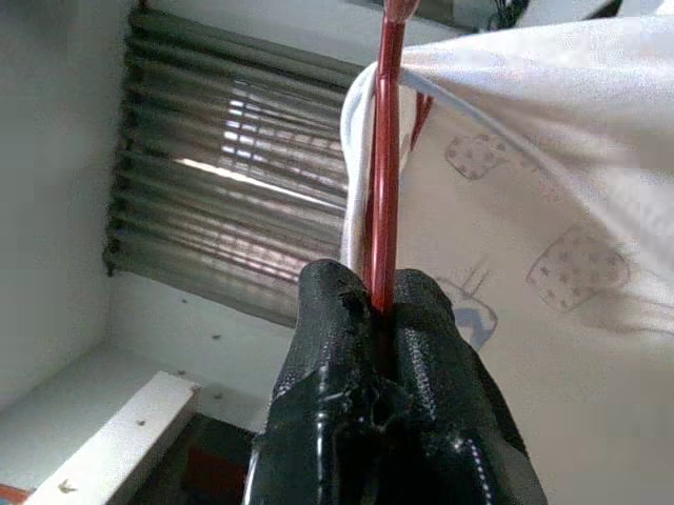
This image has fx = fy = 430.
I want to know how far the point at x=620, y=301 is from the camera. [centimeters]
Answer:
19.0 cm
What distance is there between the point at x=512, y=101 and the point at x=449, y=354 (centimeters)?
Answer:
9.9 cm
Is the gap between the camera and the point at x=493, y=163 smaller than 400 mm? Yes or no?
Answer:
Yes
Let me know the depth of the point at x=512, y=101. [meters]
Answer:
0.132 m
